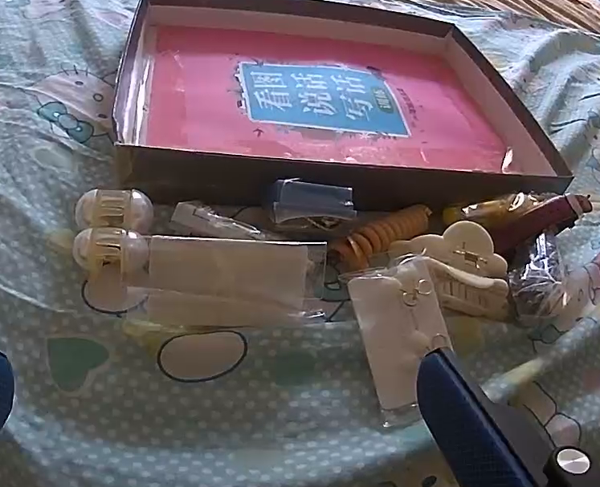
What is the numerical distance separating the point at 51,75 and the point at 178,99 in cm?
10.0

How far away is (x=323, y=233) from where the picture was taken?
256mm

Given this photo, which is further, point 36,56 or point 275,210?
point 36,56

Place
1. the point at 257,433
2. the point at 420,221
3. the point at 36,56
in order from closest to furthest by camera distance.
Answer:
the point at 257,433 → the point at 420,221 → the point at 36,56

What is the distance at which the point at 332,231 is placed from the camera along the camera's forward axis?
0.26m

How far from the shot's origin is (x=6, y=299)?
20.5 centimetres

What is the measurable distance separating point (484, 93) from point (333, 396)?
12.68 inches

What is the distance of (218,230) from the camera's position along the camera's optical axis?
234mm

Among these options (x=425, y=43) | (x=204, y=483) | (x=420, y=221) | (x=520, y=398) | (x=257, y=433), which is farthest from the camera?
(x=425, y=43)

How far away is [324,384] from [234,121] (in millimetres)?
186

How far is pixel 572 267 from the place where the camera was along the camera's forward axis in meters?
0.30

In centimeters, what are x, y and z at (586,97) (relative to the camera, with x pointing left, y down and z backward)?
(-33.7, -15.8, -48.4)

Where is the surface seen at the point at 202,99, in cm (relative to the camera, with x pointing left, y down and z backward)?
(6.7, -10.1, -33.2)

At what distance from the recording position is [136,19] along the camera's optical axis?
0.33 metres

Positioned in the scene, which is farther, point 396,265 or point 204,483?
point 396,265

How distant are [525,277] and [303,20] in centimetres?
30.3

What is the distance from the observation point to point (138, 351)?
0.21 metres

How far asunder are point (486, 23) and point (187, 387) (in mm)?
567

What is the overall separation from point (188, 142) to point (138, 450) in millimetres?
190

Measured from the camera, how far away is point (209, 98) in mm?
335

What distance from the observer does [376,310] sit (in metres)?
0.23

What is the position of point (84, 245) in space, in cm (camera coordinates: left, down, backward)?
(9.6, 0.1, -20.7)

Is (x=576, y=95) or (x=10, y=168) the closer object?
(x=10, y=168)
